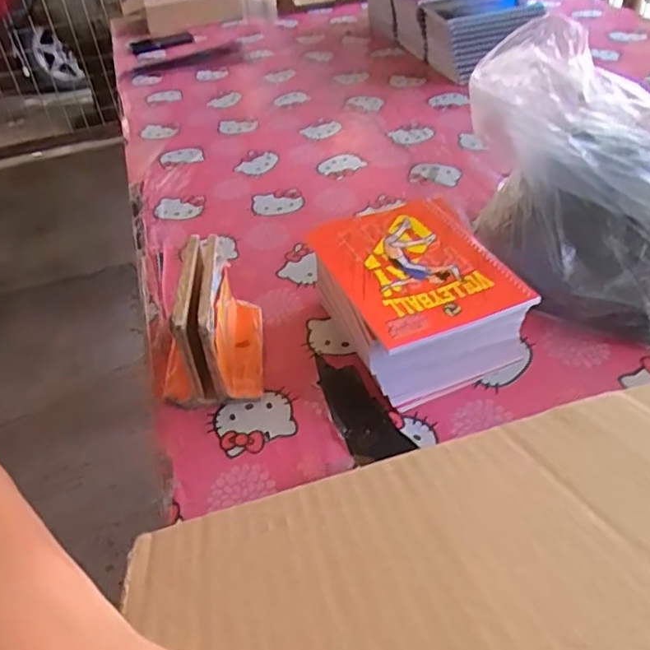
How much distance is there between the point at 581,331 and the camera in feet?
2.107

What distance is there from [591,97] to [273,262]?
0.426 metres

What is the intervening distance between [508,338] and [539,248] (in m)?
0.131

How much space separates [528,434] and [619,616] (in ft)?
0.355

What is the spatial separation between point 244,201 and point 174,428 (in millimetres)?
445

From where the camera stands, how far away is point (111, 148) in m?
1.997

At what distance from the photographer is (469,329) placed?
0.524 meters

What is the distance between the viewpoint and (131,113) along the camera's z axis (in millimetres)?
1292

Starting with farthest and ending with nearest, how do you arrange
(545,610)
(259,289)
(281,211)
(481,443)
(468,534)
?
(281,211)
(259,289)
(481,443)
(468,534)
(545,610)

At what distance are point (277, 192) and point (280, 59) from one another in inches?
25.61

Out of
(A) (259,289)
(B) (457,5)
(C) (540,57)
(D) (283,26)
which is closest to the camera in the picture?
(C) (540,57)

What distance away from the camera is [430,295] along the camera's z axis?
546mm

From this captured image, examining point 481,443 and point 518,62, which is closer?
point 481,443

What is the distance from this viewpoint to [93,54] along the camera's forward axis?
6.843 feet

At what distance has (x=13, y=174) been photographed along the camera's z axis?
2.082m

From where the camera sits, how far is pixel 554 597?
0.188 meters

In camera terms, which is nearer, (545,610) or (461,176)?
(545,610)

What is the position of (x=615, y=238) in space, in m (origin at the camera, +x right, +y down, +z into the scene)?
(0.296, -0.089, 0.621)

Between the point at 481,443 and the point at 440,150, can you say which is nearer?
the point at 481,443

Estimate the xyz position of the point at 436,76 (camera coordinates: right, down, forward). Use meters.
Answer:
(0.229, -0.511, 1.247)

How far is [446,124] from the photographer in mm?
1073

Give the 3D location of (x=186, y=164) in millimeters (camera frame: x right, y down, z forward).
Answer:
(-241, -280, 1047)

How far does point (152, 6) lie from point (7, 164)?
2.691 feet
